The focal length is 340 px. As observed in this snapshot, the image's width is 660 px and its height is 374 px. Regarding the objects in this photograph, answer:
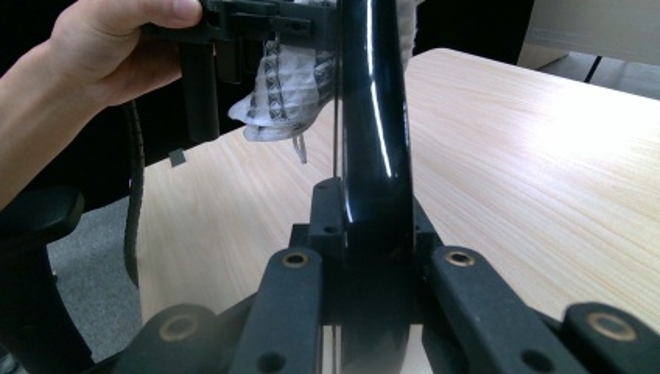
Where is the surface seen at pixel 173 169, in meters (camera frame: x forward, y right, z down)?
(0.488, -0.225, -0.025)

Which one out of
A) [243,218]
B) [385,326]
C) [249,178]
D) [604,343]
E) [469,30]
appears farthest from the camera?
[469,30]

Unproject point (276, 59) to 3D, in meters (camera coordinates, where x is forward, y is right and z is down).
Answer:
(0.209, -0.033, -0.078)

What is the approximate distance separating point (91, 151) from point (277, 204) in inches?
41.44

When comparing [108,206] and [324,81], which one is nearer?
[324,81]

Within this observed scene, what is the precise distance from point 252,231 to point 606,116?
42.9 centimetres

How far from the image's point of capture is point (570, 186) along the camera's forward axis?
12.70 inches

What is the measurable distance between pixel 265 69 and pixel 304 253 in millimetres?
168

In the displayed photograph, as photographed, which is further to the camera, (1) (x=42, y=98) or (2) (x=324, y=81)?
(1) (x=42, y=98)

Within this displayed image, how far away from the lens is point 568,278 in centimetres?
25.2

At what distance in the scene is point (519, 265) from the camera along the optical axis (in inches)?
10.54

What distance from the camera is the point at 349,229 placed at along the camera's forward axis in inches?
2.85

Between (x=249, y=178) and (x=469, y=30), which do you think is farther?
(x=469, y=30)

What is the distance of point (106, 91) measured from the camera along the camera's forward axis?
0.234 m

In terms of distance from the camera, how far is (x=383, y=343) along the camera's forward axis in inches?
3.01

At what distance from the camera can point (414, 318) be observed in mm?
79

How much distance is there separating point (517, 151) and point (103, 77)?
393 mm

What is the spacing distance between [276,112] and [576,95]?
1.420 feet

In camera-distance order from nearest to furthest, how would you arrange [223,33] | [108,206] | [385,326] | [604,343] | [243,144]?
[604,343] → [385,326] → [223,33] → [243,144] → [108,206]

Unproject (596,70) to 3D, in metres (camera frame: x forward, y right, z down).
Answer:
(1.749, 1.395, -0.602)

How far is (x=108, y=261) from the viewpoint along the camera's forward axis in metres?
1.387

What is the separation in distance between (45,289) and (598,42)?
191.1 cm

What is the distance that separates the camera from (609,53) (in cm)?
139.8
